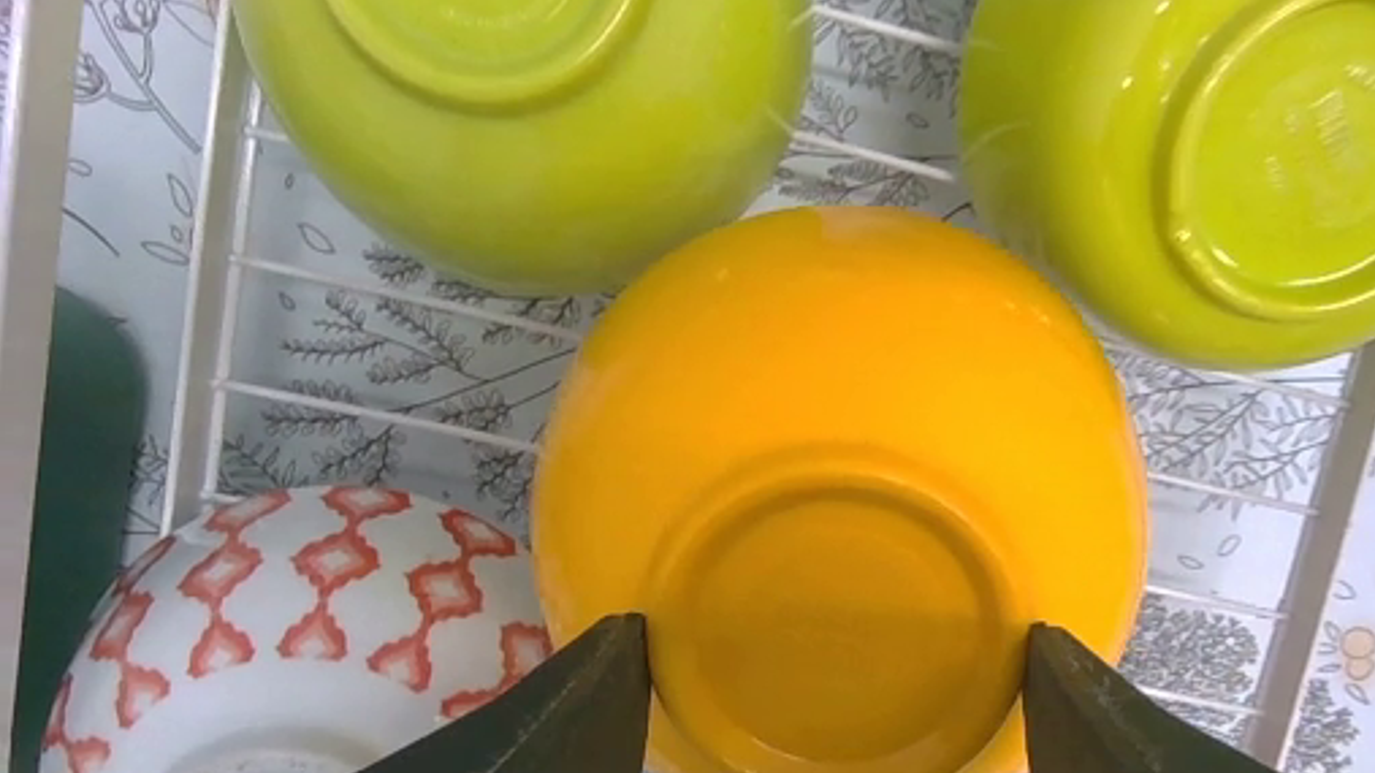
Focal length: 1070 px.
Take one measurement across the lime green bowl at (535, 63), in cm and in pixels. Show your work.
Real size ≈ 9.8 cm
Edges: (258, 77), (804, 77)
Size in pixels = 804 - 258 = 546 px
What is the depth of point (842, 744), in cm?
14.8
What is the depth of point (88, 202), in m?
0.259
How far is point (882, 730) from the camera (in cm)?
14.7
